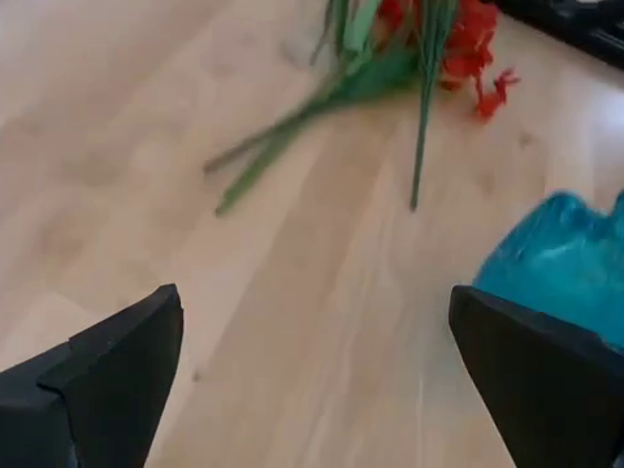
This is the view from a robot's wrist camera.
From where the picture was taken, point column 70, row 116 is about 279 mm away.
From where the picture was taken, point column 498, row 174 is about 379 mm away.
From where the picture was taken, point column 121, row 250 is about 242 mm away.
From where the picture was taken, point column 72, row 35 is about 317 mm away.
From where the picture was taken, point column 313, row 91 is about 366 mm away.
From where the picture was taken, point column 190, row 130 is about 304 mm away.
